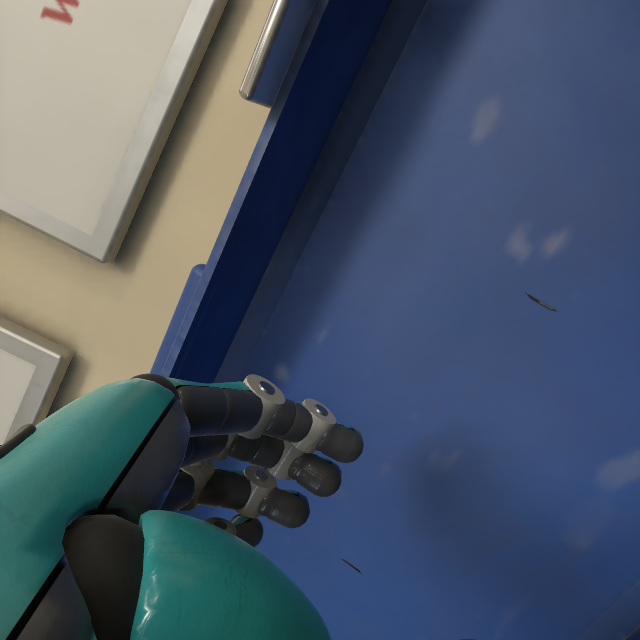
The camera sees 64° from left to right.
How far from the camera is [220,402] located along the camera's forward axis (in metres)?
0.10

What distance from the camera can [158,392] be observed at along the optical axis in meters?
0.08

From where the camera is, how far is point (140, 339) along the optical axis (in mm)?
312

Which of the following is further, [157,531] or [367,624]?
[367,624]

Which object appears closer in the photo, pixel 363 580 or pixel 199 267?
pixel 199 267

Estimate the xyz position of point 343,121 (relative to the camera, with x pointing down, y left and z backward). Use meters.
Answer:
(-0.075, -0.009, -0.193)

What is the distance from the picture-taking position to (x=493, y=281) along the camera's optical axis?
0.624 feet

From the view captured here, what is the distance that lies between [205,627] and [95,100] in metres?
0.29

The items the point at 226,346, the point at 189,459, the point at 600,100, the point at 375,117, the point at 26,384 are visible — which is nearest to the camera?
the point at 189,459

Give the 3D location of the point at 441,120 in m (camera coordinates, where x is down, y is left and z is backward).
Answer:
(-0.072, -0.044, -0.184)

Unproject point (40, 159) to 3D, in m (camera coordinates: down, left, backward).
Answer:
(-0.088, 0.154, -0.279)

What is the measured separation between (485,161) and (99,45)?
21.5 cm

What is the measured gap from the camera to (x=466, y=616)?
0.745 feet

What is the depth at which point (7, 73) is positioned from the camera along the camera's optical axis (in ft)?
0.89

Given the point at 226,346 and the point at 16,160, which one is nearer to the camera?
the point at 226,346

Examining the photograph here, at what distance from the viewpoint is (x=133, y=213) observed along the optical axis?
29.4cm

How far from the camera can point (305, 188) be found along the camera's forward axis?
20.3cm

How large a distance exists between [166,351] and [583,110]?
0.547ft

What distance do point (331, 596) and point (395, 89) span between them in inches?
9.09

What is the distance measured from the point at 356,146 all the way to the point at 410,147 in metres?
0.02

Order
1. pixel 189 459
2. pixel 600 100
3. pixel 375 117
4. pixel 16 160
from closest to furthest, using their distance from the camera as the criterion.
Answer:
pixel 189 459 < pixel 600 100 < pixel 375 117 < pixel 16 160

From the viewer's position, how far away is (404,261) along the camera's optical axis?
0.20 m

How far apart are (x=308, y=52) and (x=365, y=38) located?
0.131 feet
